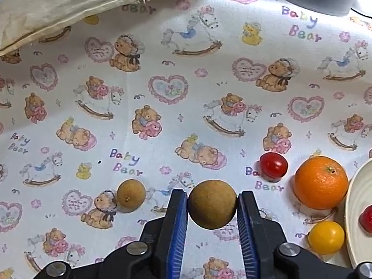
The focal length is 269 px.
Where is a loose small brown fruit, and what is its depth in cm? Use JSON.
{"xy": [131, 194], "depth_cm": 20.2}
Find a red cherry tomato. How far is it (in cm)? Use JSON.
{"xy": [273, 166], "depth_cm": 24.1}
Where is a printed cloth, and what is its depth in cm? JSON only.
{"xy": [45, 117], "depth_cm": 25.6}
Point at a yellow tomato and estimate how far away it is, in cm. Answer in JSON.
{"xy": [325, 235], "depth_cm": 18.5}
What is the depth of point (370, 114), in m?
0.25
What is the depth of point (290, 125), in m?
0.26
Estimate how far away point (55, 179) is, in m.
0.22
